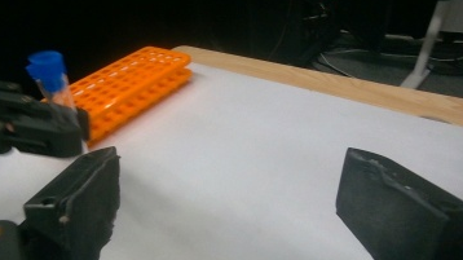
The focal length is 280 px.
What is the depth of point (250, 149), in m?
0.344
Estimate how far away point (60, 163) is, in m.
0.387
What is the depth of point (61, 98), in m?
0.168
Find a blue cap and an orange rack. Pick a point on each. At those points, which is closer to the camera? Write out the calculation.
Blue cap: pixel (47, 70), depth: about 15.7 cm
Orange rack: pixel (124, 87), depth: about 43.0 cm
Comparison: 15.7 < 43.0
Closer: blue cap
